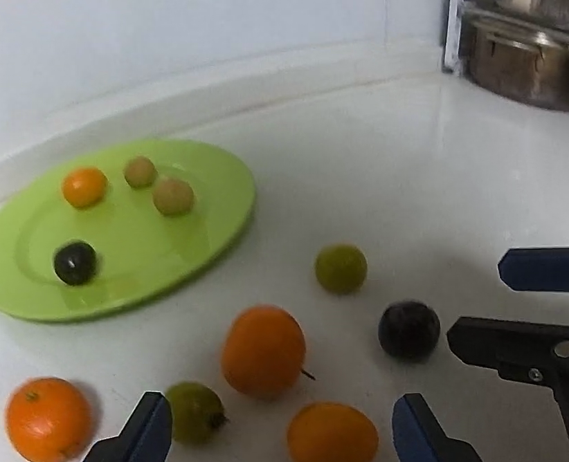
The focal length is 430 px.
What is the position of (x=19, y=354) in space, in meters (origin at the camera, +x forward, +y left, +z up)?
(0.207, 0.157, -0.067)

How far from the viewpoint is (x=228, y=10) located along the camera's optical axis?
426 mm

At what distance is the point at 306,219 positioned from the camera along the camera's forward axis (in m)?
0.30

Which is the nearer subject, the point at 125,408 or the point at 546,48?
the point at 125,408

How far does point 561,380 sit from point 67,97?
0.44m

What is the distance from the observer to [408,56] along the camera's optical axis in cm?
59.7

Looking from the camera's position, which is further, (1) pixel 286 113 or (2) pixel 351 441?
(1) pixel 286 113

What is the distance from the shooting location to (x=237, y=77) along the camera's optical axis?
463mm

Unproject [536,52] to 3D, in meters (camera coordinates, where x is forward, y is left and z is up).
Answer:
(0.487, -0.349, 0.264)

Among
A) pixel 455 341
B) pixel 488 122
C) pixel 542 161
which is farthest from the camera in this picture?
pixel 488 122

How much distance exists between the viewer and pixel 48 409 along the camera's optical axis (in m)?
0.14

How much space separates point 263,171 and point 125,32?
0.684 ft

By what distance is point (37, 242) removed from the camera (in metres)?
0.29

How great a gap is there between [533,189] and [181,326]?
319 millimetres

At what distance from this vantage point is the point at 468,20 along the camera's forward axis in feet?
1.86

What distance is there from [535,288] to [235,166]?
238 mm

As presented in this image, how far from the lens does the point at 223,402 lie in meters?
0.18

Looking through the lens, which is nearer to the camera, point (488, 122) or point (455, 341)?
point (455, 341)

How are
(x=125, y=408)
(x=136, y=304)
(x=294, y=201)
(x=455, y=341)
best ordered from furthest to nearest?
(x=294, y=201) > (x=136, y=304) > (x=125, y=408) > (x=455, y=341)

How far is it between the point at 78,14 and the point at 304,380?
380 millimetres

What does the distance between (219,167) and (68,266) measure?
0.15m

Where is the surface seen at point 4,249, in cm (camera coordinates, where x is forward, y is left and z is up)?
(26.8, 20.8, -0.7)

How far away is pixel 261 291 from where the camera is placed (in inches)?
9.54
